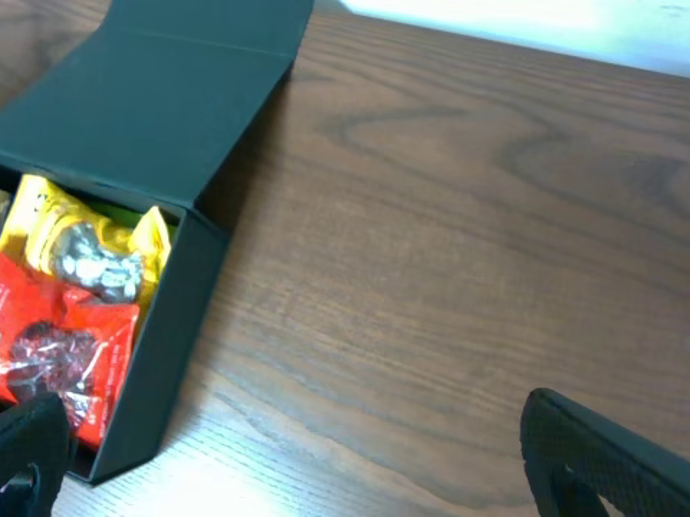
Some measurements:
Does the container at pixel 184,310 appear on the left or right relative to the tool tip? Left.
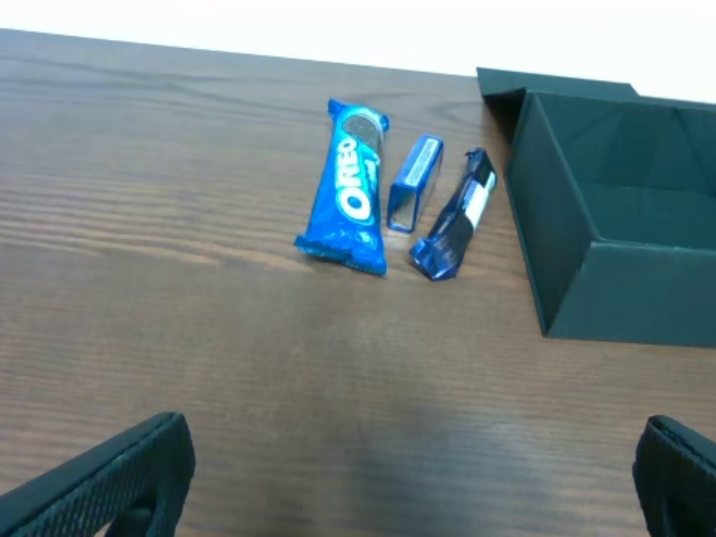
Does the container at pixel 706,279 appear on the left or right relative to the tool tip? Right.
